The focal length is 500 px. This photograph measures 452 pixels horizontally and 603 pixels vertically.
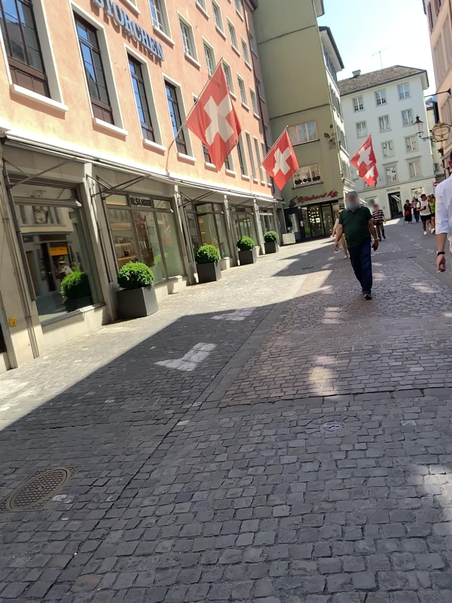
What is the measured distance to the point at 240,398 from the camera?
13.7 ft

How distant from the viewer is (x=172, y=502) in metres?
2.70

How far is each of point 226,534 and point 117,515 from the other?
68cm

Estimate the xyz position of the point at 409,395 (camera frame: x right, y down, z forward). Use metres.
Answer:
(1.28, 0.67, 3.52)

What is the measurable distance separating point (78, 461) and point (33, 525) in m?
0.72

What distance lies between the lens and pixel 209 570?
2.08m

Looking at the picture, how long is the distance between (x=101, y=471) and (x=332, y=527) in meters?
1.65

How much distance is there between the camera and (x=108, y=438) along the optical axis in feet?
12.4

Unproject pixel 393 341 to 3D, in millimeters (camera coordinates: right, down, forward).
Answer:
(1605, 403, 4863)

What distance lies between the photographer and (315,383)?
4.16m

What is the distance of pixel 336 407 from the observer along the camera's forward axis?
11.7 ft

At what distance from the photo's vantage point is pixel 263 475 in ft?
9.12

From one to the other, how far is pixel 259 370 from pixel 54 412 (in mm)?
1939

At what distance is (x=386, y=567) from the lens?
74.4 inches

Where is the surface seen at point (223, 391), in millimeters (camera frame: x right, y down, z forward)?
(-28, 804, 4441)

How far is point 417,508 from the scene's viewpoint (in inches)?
87.4
